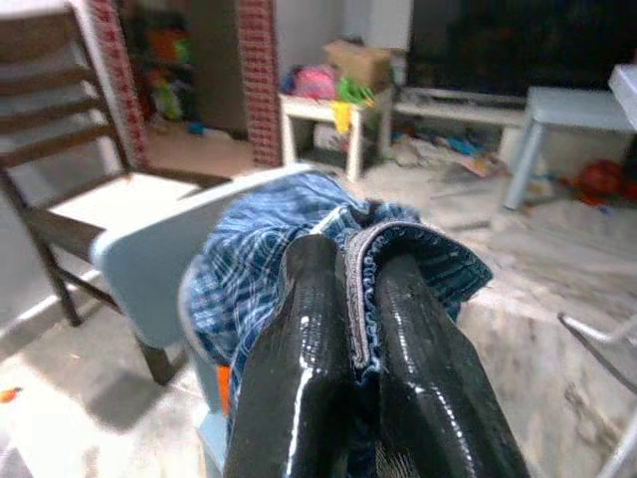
[request] Could you estimate how far the spot at pixel <596, 401> is from the camera? Tell me briefly.
[reply] 1015 millimeters from the camera.
[request] How far away from the viewer does the spot at pixel <25, 399> sit? Answer in a sentence.
[reply] That's 1026 millimeters.
[request] What's the range from the camera to the spot at pixel <74, 316>? Tell me briefly.
[reply] Roughly 1208 millimeters from the viewpoint.
